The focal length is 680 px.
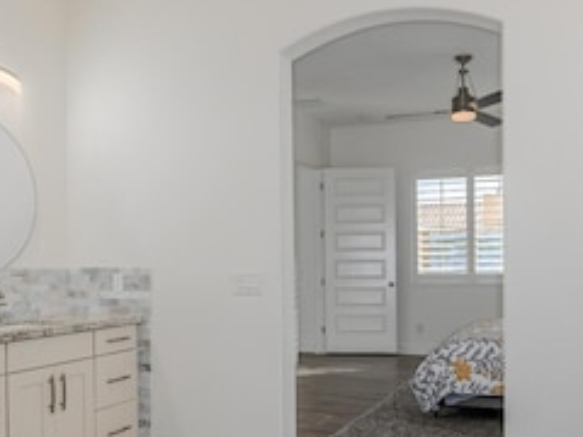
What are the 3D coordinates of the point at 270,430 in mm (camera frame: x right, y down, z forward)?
(-109, 1167, 3612)

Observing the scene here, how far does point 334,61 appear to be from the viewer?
600cm

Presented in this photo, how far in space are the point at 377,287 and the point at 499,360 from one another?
3579 mm

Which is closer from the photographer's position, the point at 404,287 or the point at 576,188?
the point at 576,188

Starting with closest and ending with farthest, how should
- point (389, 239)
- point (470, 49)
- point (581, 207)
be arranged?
point (581, 207) < point (470, 49) < point (389, 239)

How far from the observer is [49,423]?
10.7ft

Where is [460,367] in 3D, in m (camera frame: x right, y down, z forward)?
(1.17, 1.04, 4.56)

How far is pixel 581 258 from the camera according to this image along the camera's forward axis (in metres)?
3.01

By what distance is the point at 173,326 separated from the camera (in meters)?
3.89

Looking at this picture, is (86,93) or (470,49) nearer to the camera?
(86,93)

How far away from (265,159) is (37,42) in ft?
5.13

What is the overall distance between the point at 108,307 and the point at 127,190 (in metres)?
0.71

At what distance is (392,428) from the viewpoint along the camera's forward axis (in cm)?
451

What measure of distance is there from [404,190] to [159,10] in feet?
15.8

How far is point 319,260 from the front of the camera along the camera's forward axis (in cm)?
830

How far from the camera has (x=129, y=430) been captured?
12.5 feet

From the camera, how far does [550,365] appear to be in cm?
304

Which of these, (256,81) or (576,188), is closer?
(576,188)

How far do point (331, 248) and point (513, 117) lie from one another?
5201 mm

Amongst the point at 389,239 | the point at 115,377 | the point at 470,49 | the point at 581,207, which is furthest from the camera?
the point at 389,239

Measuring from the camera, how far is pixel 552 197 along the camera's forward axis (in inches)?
121

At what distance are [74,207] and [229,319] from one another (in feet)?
4.10

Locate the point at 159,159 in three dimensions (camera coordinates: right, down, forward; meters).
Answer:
(-0.76, -0.33, 3.99)
